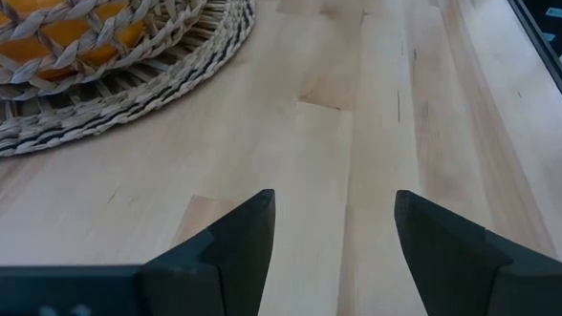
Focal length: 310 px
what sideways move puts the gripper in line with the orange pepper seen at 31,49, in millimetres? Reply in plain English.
The sideways correction needed to align the end effector with the orange pepper seen at 31,49 is 159 millimetres left.
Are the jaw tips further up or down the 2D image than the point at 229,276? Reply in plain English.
In the 2D image, the jaw tips appear further up.
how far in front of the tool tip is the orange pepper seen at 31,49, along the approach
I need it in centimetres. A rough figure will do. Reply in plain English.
Looking down the gripper's axis, the fingertips are behind the orange pepper seen at 31,49 by 8 centimetres.
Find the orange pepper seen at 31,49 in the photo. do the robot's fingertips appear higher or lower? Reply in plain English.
The robot's fingertips are lower in the photo.
